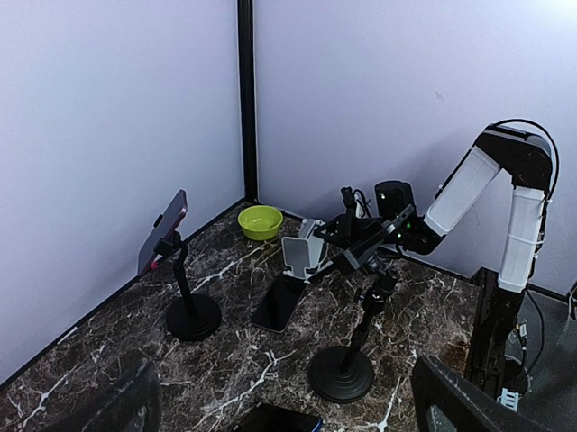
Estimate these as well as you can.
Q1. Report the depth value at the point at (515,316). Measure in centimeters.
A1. About 42.6 cm.

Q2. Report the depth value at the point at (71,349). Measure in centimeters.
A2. About 48.7 cm.

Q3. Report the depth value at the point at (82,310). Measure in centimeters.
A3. About 56.8 cm.

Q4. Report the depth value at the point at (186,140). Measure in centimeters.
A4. About 71.0 cm.

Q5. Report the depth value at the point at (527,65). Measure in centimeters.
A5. About 42.4 cm.

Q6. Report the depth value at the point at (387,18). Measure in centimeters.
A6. About 54.3 cm.

